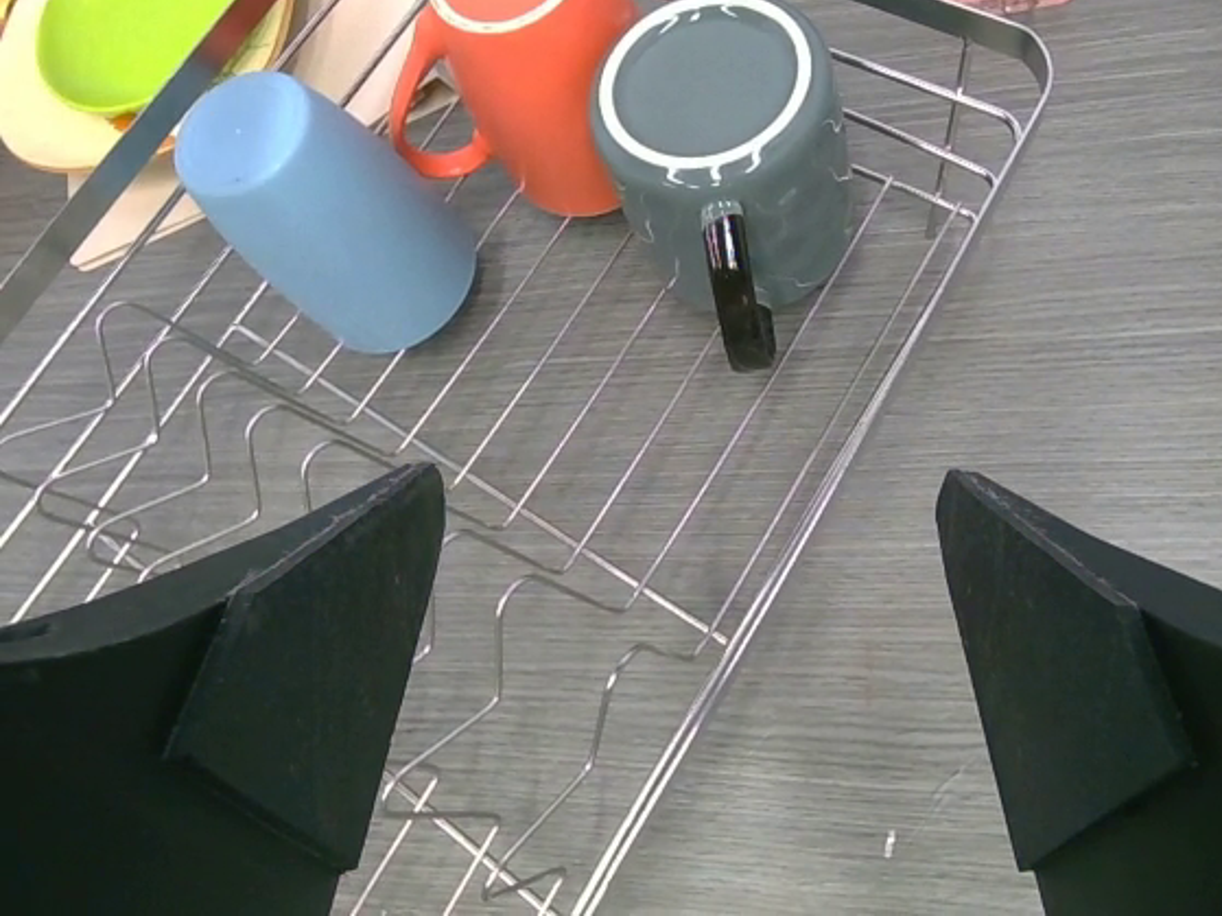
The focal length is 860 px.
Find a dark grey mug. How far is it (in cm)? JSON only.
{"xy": [715, 101], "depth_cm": 27.5}
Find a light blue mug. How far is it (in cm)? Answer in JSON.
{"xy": [313, 200], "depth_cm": 28.9}
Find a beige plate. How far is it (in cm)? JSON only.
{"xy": [55, 138], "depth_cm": 46.6}
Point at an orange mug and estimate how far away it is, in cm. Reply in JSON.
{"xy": [527, 9], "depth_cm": 28.5}
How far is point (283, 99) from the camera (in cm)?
28.6
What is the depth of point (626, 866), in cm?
30.8
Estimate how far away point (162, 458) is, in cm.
40.9
